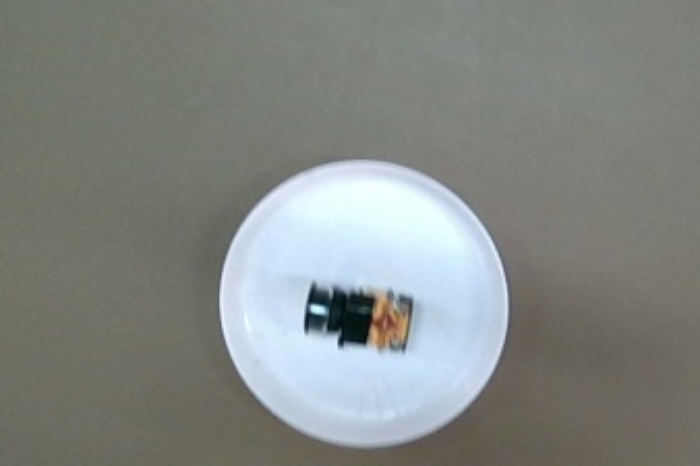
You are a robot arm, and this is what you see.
What's the minimum gripper opening that fits around the white plate @ 351,224? Roughly is fine. Tell me briefly. The width of the white plate @ 351,224 is 18 cm.
distance camera the white plate @ 351,224
Roughly is fine. Tell me briefly. The camera is separated from the white plate @ 351,224 by 51 cm.
